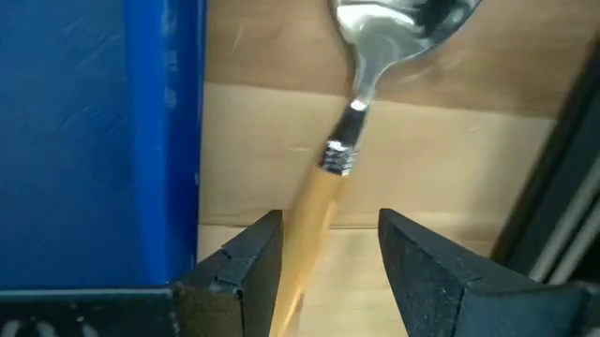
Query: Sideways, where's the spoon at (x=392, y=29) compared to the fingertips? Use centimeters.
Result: right by 1.5 centimeters
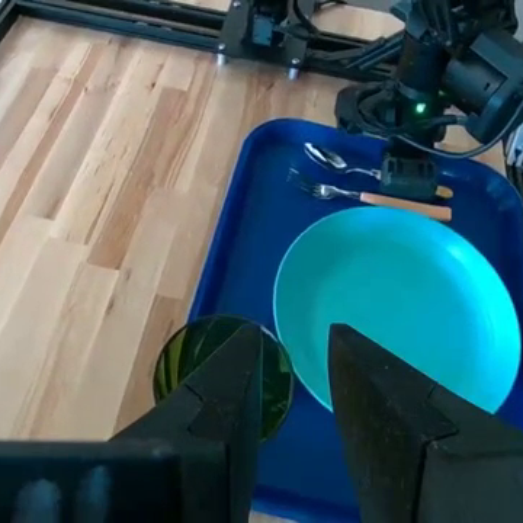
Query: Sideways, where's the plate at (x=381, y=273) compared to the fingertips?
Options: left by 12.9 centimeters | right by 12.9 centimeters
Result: right by 12.9 centimeters
